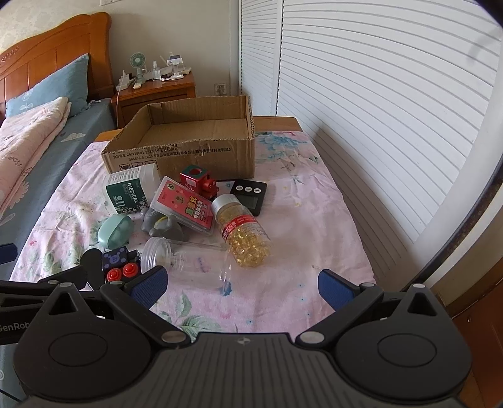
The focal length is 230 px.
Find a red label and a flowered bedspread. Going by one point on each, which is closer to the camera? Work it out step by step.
Red label: at (240, 220), depth ≈ 26.6 cm
Flowered bedspread: at (306, 220), depth ≈ 32.0 cm
Depths: 26.6 < 32.0
Closer to the camera: red label
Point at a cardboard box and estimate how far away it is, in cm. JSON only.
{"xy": [208, 132], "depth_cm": 49.0}
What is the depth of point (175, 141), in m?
0.465
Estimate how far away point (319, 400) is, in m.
0.035
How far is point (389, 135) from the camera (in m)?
0.371
